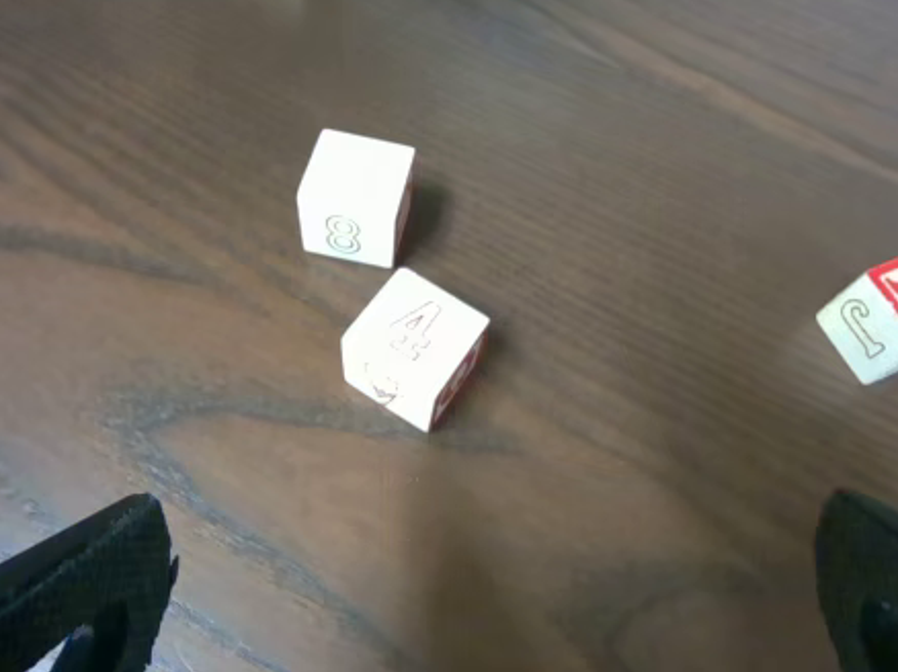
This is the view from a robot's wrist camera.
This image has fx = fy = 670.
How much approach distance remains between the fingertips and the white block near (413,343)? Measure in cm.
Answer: 8.3 cm along the approach axis.
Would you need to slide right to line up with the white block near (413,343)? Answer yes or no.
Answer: no
